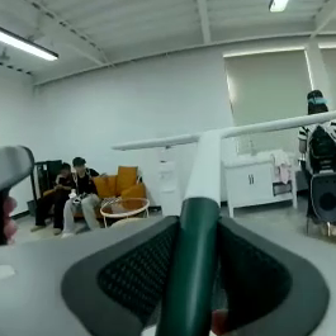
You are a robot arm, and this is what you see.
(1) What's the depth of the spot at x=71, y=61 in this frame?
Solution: 3.08m.
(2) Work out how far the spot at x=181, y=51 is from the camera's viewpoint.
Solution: 2.77m.
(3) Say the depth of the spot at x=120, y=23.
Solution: 2.08m.
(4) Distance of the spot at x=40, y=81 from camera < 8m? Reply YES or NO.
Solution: YES.
